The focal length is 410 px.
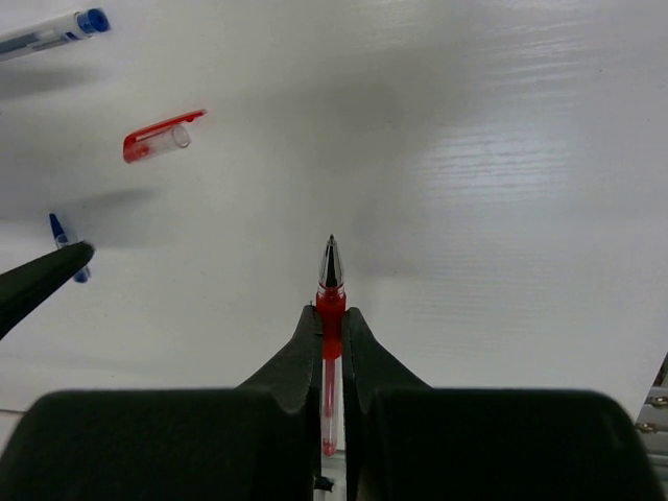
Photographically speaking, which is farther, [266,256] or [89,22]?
[266,256]

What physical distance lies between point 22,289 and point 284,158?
0.380 ft

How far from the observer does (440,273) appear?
0.211 metres

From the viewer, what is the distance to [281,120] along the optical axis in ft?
0.585

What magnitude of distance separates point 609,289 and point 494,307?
0.054m

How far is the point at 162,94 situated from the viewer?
0.182 m

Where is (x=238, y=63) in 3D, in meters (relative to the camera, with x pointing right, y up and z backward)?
(-0.042, 0.079, -0.167)

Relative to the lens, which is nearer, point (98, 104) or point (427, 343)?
point (98, 104)

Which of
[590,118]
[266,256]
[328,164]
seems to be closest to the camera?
[590,118]

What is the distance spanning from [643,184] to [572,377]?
0.124 m

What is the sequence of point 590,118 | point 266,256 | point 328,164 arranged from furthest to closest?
1. point 266,256
2. point 328,164
3. point 590,118

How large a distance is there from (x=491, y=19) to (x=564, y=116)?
0.151 ft

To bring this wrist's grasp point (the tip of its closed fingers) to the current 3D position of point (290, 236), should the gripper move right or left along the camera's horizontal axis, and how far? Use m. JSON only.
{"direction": "left", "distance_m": 0.024}

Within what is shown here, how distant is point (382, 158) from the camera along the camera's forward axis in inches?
7.07

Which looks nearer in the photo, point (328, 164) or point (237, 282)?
point (328, 164)

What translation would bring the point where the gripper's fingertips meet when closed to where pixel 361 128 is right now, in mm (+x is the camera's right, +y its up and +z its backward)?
(11, 75, -25)

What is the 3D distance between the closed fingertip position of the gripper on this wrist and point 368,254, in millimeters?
69

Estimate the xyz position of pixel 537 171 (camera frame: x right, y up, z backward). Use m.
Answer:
(0.081, 0.035, -0.170)

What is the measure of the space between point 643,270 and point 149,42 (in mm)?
240

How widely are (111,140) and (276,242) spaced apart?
0.095 metres

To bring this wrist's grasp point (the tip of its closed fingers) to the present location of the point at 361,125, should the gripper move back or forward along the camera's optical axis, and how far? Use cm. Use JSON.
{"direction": "forward", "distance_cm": 2.4}

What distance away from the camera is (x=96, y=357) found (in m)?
0.329

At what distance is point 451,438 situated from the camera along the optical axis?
3.3 centimetres

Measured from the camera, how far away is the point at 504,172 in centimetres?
17.3

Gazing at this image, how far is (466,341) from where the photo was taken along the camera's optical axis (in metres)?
0.237

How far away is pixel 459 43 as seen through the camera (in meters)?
0.148

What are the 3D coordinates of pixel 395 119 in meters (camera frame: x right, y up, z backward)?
(0.022, 0.056, -0.169)
